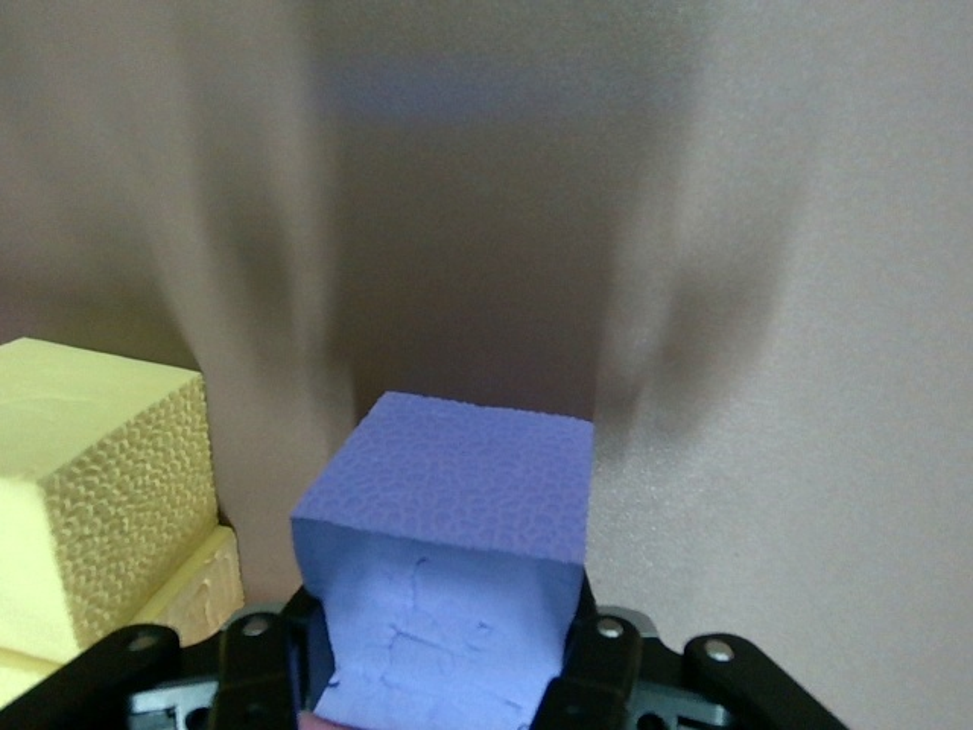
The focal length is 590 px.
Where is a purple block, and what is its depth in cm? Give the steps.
Position in the image: (441, 525)
Edges: (297, 554), (582, 576)
Size in the image = √((582 − 297)² + (576 − 554)²) = 286 px
Actual size ≈ 5.9 cm
Distance = focal length × actual size ÷ size in the image = 590 × 5.9 ÷ 286 = 12.2 cm
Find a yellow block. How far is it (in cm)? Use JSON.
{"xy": [107, 472], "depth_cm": 14.7}
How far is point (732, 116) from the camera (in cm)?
12.5
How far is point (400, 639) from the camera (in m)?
0.13
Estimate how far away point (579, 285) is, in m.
0.14
